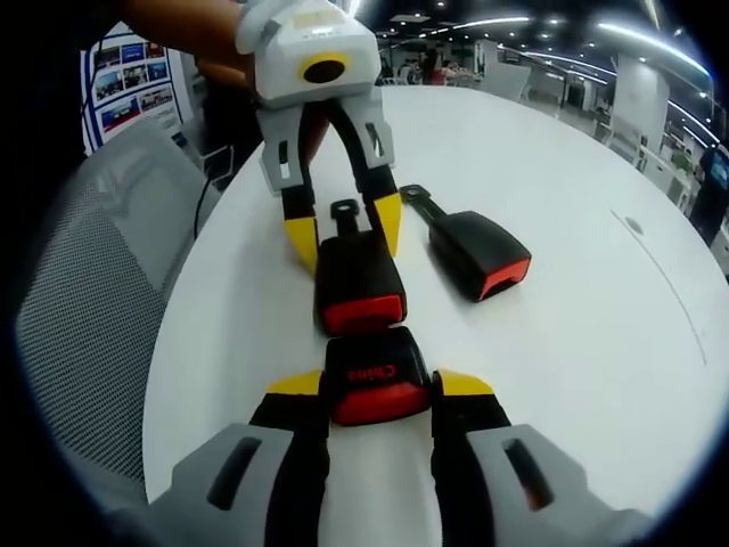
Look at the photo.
<question>How far into the scene is the surface at (517, 364), counting from the camera? Measure in metres. Format: JSON</question>
<answer>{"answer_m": 0.122}</answer>
<question>From the camera's point of view, is the surface at (406, 423) more than 0.076 m away? Format: JSON</question>
<answer>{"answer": true}</answer>
<question>How far from the camera would you say the surface at (185, 170) is? Measure in metres. Format: JSON</question>
<answer>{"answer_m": 0.252}</answer>
<question>Estimate depth: the surface at (542, 189). Measure in metres. Format: JSON</question>
<answer>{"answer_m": 0.266}</answer>
<question>How much deeper does the surface at (242, 341) sit in the image than the surface at (245, 418)? Measure in metres. Format: JSON</question>
<answer>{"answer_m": 0.038}</answer>
<question>Say how far the surface at (406, 423) is from the surface at (185, 170). Measure in metres. Format: JSON</question>
<answer>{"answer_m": 0.398}</answer>
<question>In this image, is the surface at (185, 218) over 0.2 m away from the camera? Format: JSON</question>
<answer>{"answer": true}</answer>
<question>How far apart are the surface at (245, 418) and the surface at (242, 341) in real space, point to point? Measure in metres. Format: JSON</question>
<answer>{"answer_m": 0.057}</answer>
